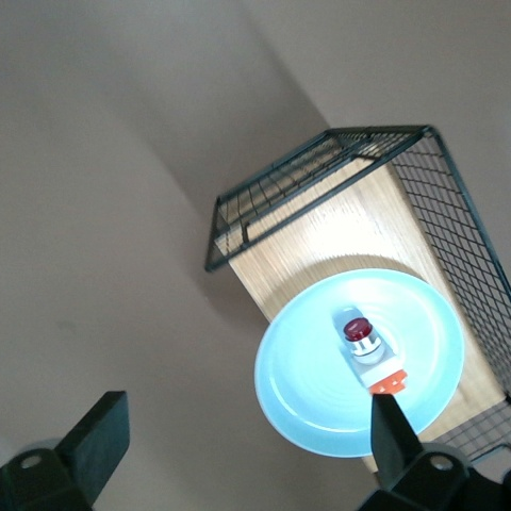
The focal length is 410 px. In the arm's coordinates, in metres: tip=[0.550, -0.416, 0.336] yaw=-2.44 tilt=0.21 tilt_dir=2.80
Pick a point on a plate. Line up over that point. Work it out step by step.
Plate: pixel (313, 399)
Going straight down, the gripper lands at: (238, 276)
Offset right in the picture ≈ 0.064 m
Offset up in the picture ≈ -0.123 m
Picture right, in the arm's axes = (cos(yaw), sin(yaw)) = (cos(-2.44), sin(-2.44)) = (-0.764, -0.645)
Picture up, in the arm's axes = (-sin(yaw), cos(yaw)) = (0.645, -0.764)
Move = offset right * picture right + offset up * picture up = 0.064 * (-0.764, -0.645) + (-0.123) * (0.645, -0.764) = (-0.128, 0.053) m
Goal = tip + move = (0.550, -0.416) + (-0.128, 0.053) = (0.422, -0.363) m
Length of the move = sqrt((-0.128)^2 + 0.053^2) = 0.139 m
Lined up already (within 0.02 m)? 0.139 >= 0.02, so no
